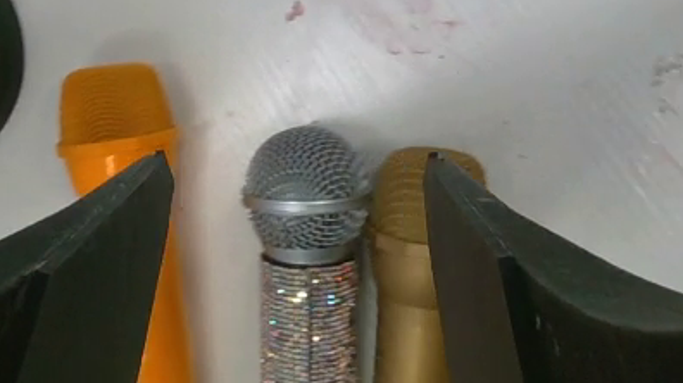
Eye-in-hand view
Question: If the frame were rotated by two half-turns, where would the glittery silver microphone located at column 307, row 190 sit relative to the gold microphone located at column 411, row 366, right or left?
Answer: left

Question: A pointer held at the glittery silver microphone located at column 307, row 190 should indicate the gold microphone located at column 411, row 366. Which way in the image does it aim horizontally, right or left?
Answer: right

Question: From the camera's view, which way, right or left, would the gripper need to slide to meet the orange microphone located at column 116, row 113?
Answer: left

